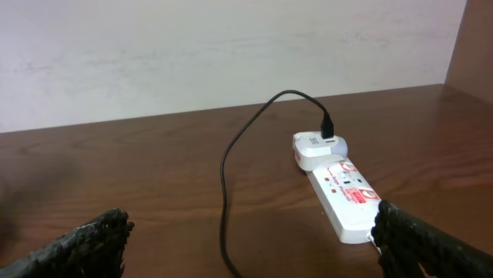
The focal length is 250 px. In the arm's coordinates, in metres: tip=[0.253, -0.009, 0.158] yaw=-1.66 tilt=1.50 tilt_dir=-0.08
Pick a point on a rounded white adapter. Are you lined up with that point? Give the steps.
Rounded white adapter: pixel (317, 149)
Where the gripper would land if lowered straight down: below the picture
Offset right in the picture ≈ 0.088 m
Offset up in the picture ≈ 0.221 m
Picture right, in the arm's axes = (cos(yaw), sin(yaw)) = (cos(-1.66), sin(-1.66)) = (-0.089, -0.996)
Picture up, in the arm's axes = (-sin(yaw), cos(yaw)) = (0.996, -0.089)
Move = offset right * picture right + offset up * picture up = 0.088 * (-0.089, -0.996) + 0.221 * (0.996, -0.089) = (0.212, -0.107) m
New position = tip + move = (0.253, -0.009) + (0.212, -0.107) = (0.465, -0.116) m
Distance to move = sqrt(0.212^2 + (-0.107)^2) = 0.237 m
Lined up (within 0.02 m)? 0.237 >= 0.02, so no
